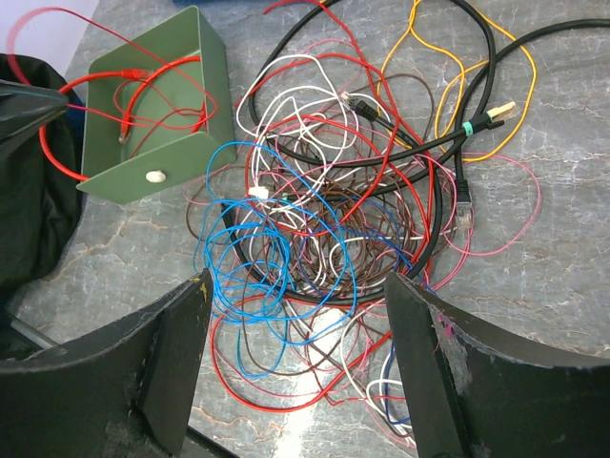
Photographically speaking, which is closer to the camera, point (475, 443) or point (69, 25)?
point (475, 443)

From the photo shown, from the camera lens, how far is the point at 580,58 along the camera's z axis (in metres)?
0.32

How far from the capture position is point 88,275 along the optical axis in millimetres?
481

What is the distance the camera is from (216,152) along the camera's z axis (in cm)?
39.2

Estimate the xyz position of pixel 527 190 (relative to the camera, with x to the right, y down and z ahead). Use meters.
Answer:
(0.189, -0.033, 0.312)

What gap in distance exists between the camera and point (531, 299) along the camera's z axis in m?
0.29

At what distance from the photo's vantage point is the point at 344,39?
42.6 centimetres

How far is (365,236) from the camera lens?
0.34 m

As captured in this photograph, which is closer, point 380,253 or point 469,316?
point 469,316

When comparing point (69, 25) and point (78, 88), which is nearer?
point (78, 88)

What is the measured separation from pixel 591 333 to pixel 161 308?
306mm

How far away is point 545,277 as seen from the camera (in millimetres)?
290

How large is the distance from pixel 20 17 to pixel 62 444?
2.677 ft

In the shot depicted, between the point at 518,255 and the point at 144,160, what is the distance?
37.8cm

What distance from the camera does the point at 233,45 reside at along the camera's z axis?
49.3cm

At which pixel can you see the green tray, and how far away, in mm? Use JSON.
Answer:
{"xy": [166, 158], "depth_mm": 410}

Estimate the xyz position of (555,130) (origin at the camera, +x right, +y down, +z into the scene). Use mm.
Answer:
(216, -85, 316)

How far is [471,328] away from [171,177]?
0.42 metres
